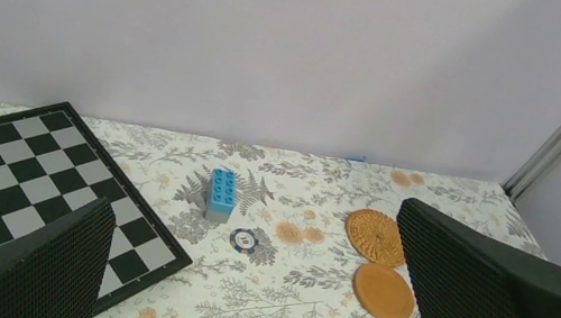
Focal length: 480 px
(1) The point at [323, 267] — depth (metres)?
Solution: 0.672
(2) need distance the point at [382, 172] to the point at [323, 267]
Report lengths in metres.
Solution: 0.275
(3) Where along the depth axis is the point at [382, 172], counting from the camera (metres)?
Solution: 0.884
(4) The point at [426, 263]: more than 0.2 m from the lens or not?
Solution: No.
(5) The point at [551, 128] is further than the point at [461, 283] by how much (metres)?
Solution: 0.820
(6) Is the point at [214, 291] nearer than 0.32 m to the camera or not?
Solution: No.
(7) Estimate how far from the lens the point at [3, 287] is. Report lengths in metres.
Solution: 0.084
